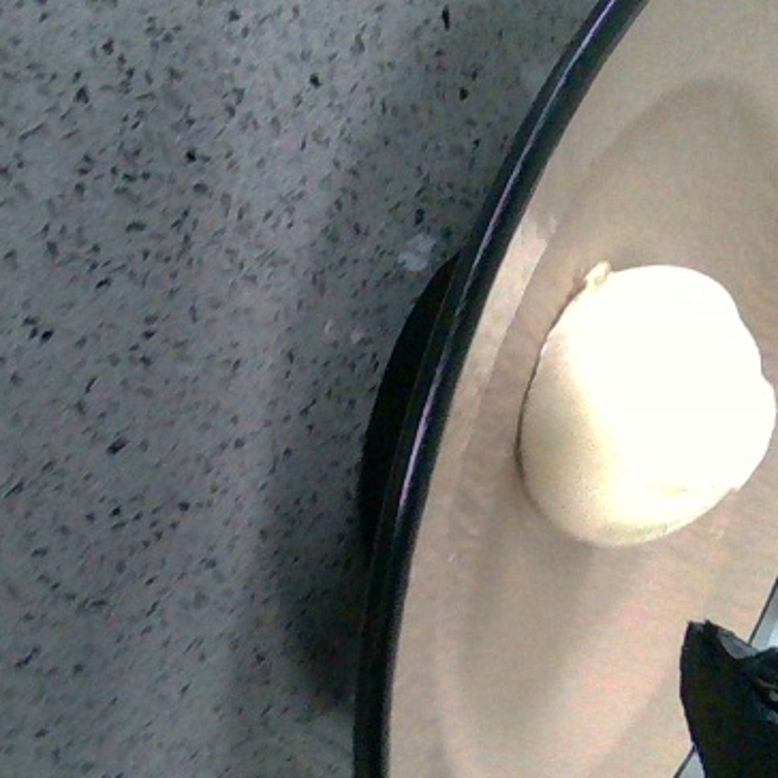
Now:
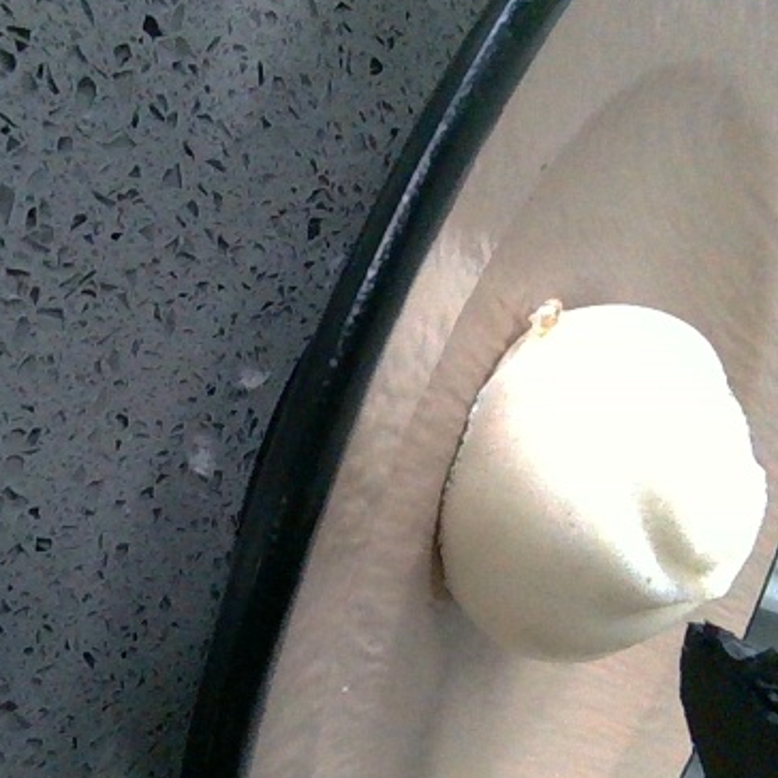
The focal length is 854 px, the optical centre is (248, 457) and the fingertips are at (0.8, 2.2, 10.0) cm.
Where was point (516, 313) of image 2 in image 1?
[574, 274]
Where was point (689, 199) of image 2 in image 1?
[714, 181]
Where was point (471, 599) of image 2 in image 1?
[543, 495]
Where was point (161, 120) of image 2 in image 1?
[317, 144]
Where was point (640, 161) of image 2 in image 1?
[671, 154]
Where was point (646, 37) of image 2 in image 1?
[672, 63]
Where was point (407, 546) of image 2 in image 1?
[495, 450]
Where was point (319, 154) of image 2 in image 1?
[423, 162]
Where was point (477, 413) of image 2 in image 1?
[546, 351]
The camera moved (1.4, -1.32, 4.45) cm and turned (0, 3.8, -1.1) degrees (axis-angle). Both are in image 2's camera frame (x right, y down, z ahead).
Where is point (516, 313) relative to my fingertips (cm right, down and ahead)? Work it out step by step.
Match in image 1: (574, 274)
Lens distortion: small
Corrected for the turn = (574, 274) rotated by (0, -3.8, 1.1) degrees = (514, 284)
Parallax in y = 284 - 313 = -29 px
Pixels from centre = 284 - 457 = -173 px
Depth = (focal length * move down - pixels from centre * move ahead) / parallax = (854 * (-1.32) - (-173) * 4.45) / (-29) = (-1127.28 - (-769.85)) / (-29) = -357.43 / (-29) = 12.3 cm
Right of the camera = (x - centre x) * depth / focal length = (516 - 248) * 12.3 / 854 = 3.9 cm
Down from the camera = (y - centre y) * depth / focal length = (313 - 457) * 12.3 / 854 = -2.1 cm
Offset = (right, down, depth) - fingertips = (3.9, -2.1, 12.3) - (0.8, 2.2, 10.0) = (3.1, -4.3, 2.3) cm
Between the fingers? no
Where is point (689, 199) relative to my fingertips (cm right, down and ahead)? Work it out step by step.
Match in image 1: (714, 181)
Lens distortion: too large to triangulate
Estimated depth ≈ 15.8 cm
Right of the camera = (x - centre x) * depth / focal length = (689 - 248) * 15.8 / 854 = 8.2 cm
Down from the camera = (y - centre y) * depth / focal length = (199 - 457) * 15.8 / 854 = -4.8 cm
Offset = (right, down, depth) - fingertips = (8.2, -4.8, 15.8) - (0.8, 2.2, 10.0) = (7.4, -7.0, 5.8) cm
Between the fingers? no
